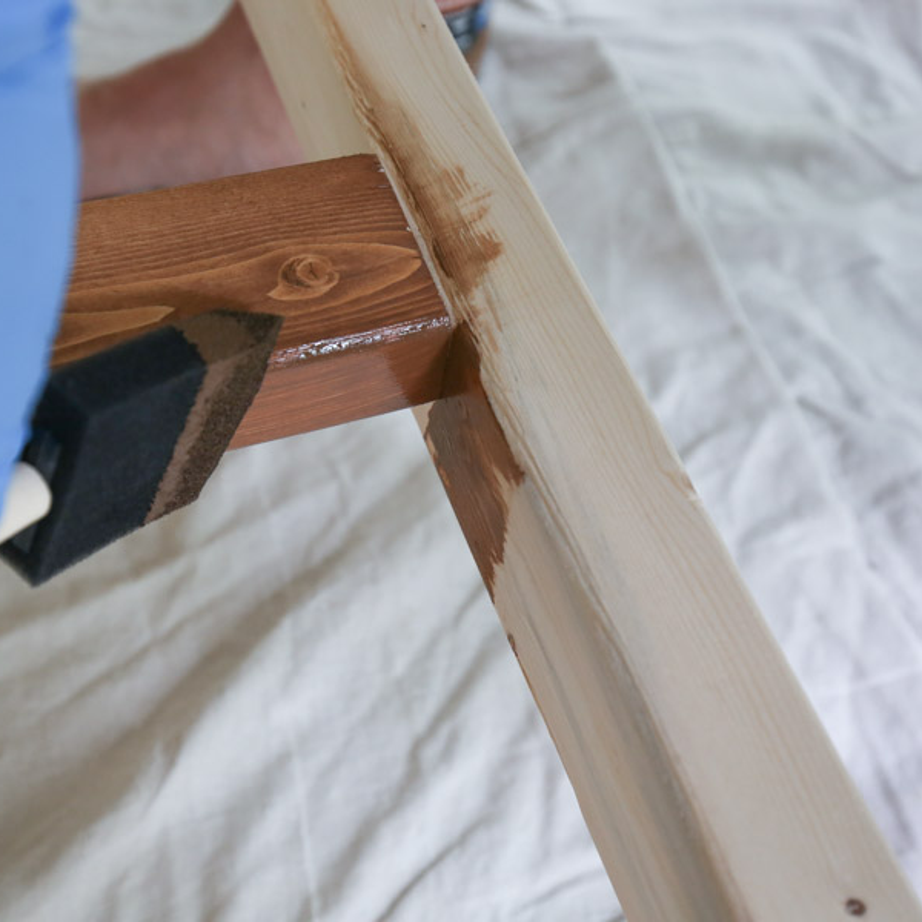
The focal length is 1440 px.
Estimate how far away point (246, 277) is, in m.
0.44
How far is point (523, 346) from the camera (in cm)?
44.3
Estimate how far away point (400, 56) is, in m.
0.51
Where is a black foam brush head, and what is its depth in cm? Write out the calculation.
Location: (137, 431)
Edges: (11, 563), (254, 314)
Span in pixels = sqrt((254 - 11)^2 + (563 - 314)^2) = 348 px
Physical span: about 9.0 cm
Distance = focal length * physical span / span in pixels = 1440 * 9.0 / 348 = 37.2 cm
